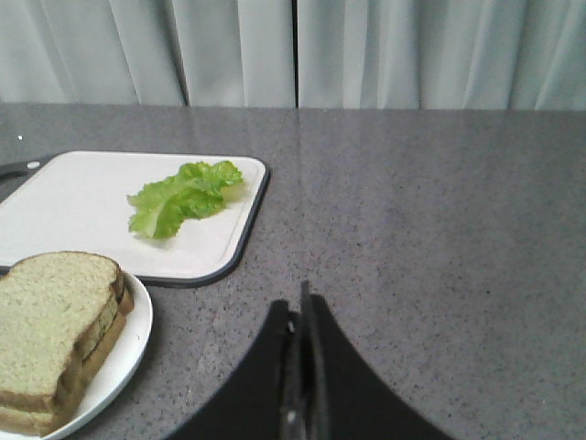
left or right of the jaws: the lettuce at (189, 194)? left
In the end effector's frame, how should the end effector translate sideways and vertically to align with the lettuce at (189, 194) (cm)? 11.9 to the left; 9.3 down
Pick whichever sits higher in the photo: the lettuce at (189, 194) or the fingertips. the lettuce at (189, 194)
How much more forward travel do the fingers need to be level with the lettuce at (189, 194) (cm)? 38.6
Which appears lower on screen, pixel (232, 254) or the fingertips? the fingertips
